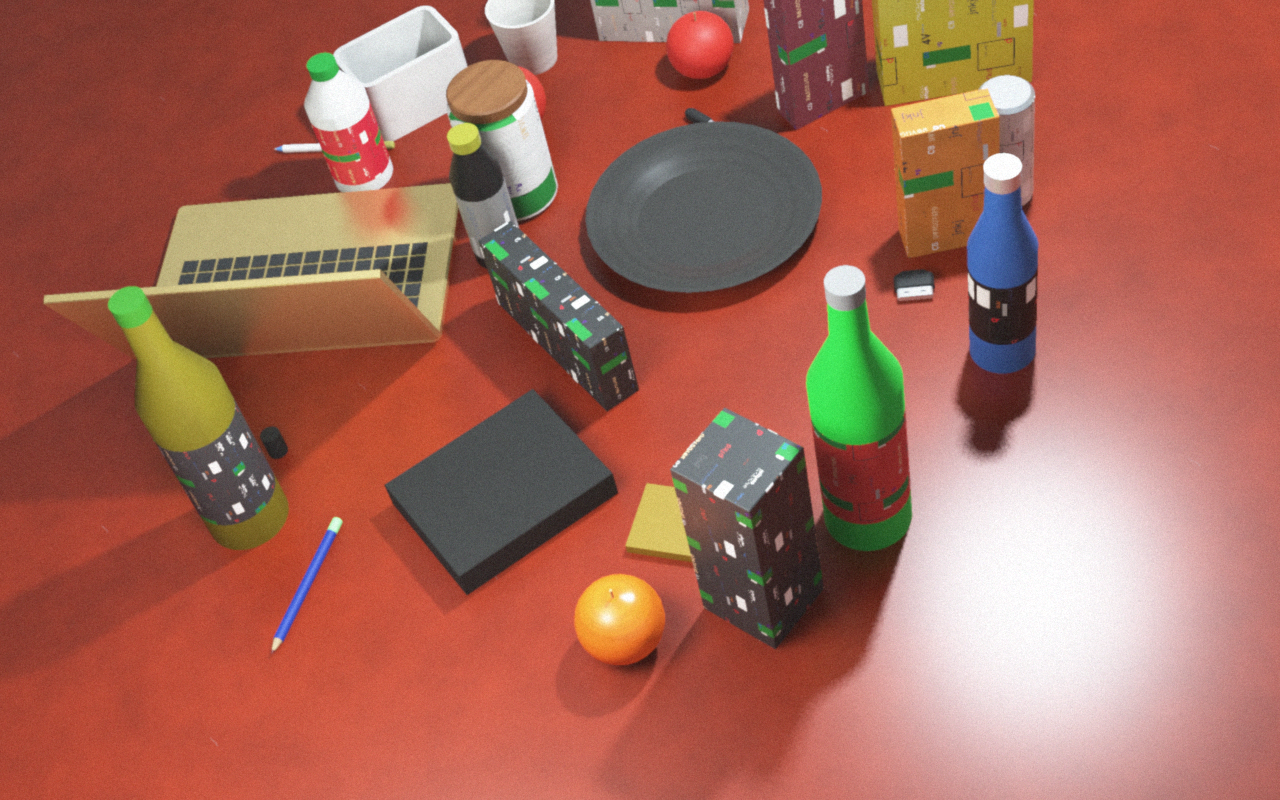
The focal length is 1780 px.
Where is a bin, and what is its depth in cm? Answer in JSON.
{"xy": [405, 69], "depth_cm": 189.4}
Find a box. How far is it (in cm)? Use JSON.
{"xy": [560, 315], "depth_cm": 161.7}
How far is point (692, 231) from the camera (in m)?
1.78
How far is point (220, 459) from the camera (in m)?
1.53
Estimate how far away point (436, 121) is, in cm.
195.5
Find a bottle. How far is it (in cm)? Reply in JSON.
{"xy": [1002, 274], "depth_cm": 151.1}
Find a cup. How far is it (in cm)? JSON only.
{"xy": [525, 32], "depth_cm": 192.0}
